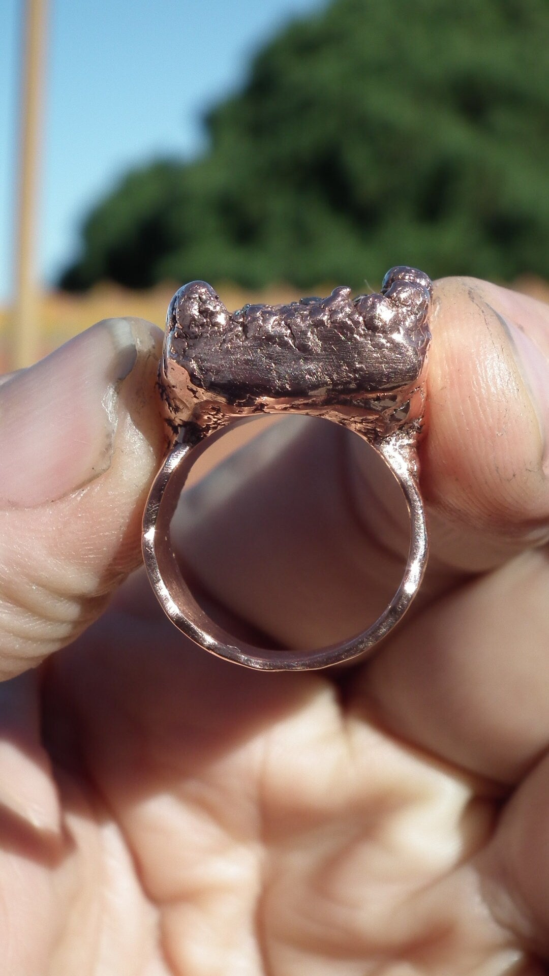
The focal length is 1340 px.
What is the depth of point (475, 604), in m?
0.119
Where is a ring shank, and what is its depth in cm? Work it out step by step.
Position in the image: (217, 634)
Opposite edges: (145, 564), (422, 572)
Apparent size = √((422 − 145)² + (572 − 564)²) = 277 px
Physical size ≈ 2.1 cm
Depth = focal length × physical size / apparent size = 1340 × 2.1 / 277 = 10.2 cm
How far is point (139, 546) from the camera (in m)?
0.104
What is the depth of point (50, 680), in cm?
12.6
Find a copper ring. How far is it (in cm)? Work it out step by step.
Position in the image: (292, 378)
Opposite edges: (207, 650), (339, 287)
Apparent size = √((339 − 207)² + (650 − 287)²) = 386 px
Physical size ≈ 2.8 cm
Depth = focal length × physical size / apparent size = 1340 × 2.8 / 386 = 9.7 cm
